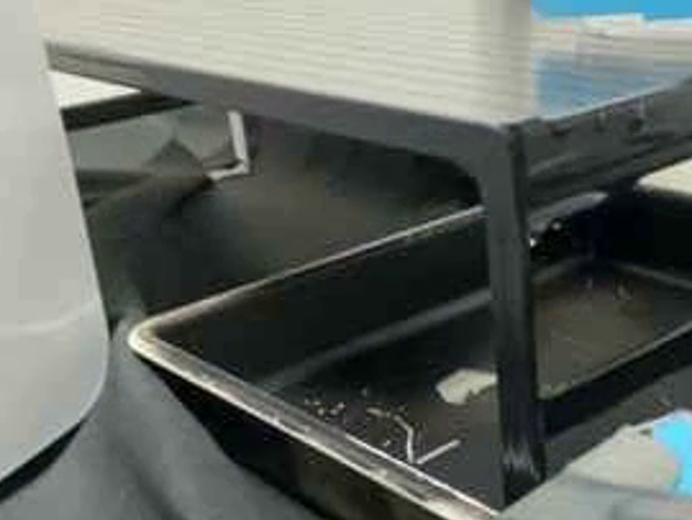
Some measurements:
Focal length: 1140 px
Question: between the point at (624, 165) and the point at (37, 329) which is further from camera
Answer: The point at (37, 329)

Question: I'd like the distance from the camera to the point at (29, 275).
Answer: 43.8 cm

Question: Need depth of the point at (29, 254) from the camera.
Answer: 43.7 cm

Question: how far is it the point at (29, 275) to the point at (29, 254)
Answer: 0.7 cm

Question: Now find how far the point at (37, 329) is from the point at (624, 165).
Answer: 23.8 cm

